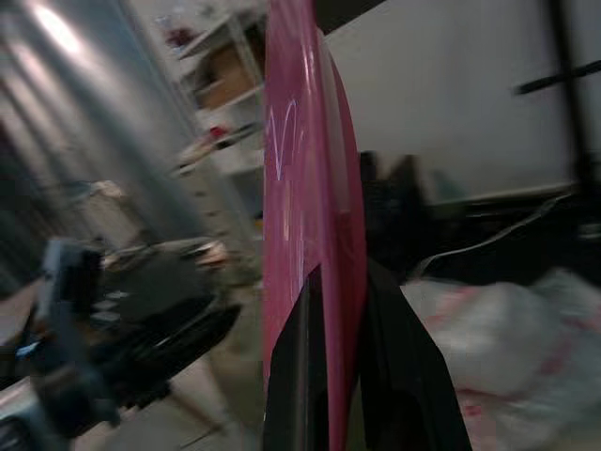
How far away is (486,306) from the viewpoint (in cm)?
86.0

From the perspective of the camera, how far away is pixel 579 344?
0.849 meters

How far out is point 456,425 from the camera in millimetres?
61

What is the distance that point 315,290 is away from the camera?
0.077 metres

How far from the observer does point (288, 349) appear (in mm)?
70

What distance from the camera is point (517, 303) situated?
85.1cm

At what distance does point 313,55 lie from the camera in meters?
0.077

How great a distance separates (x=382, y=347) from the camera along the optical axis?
0.233ft

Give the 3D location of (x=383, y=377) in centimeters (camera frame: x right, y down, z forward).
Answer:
(1.5, 2.7, 6.7)

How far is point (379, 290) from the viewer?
0.083 metres

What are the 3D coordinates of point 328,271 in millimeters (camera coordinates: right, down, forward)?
(5, 9, 68)
